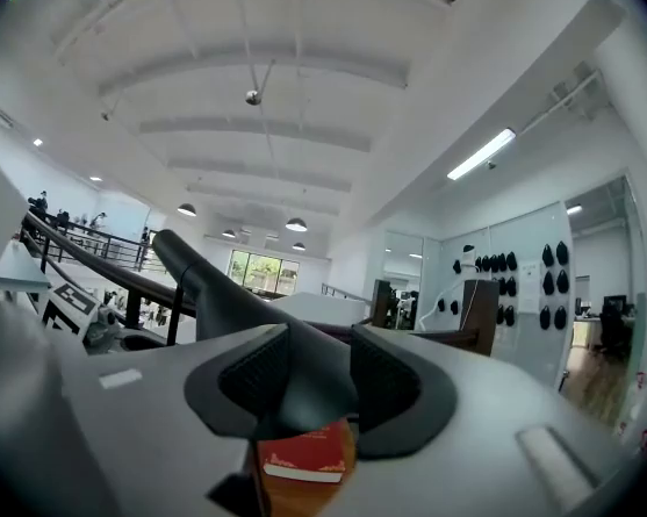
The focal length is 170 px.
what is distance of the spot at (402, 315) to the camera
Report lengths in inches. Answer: 195.5
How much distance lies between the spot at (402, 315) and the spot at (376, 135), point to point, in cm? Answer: 474.0
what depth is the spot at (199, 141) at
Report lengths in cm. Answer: 308.8
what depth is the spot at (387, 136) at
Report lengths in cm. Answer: 226.7
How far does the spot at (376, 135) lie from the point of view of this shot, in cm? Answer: 268.3
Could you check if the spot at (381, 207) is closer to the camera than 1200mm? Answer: Nope
